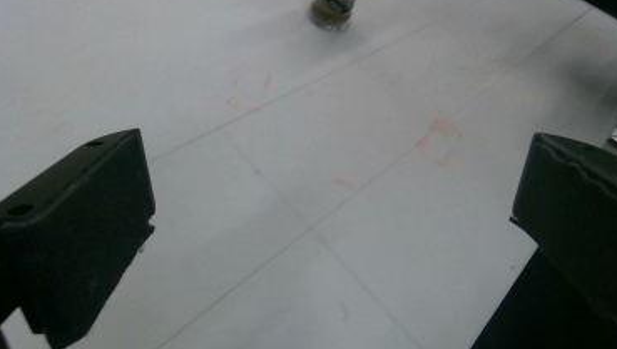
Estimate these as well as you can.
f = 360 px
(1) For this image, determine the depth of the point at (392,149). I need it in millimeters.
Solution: Around 266 mm.
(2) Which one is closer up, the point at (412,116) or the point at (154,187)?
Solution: The closer one is the point at (154,187).
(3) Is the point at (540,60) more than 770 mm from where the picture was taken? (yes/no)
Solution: No
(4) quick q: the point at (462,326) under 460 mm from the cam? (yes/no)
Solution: Yes
